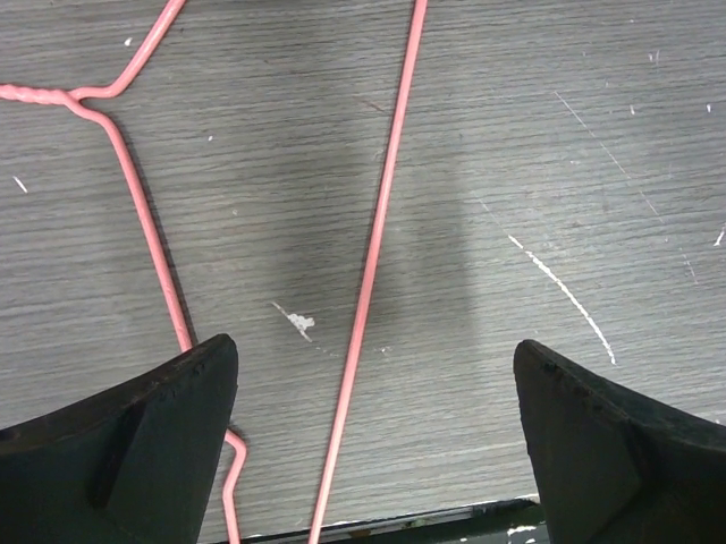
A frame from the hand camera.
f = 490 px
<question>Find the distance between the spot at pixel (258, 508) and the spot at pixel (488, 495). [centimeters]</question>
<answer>around 10.7 cm</answer>
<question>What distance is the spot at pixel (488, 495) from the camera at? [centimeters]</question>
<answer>around 22.8 cm</answer>
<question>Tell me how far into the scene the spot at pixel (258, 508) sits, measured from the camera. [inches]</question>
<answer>around 8.8 in</answer>
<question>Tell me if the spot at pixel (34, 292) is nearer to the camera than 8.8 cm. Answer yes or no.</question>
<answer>no</answer>
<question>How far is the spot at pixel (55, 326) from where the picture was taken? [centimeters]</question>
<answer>around 20.4 cm</answer>
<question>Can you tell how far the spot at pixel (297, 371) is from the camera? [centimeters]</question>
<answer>around 21.3 cm</answer>
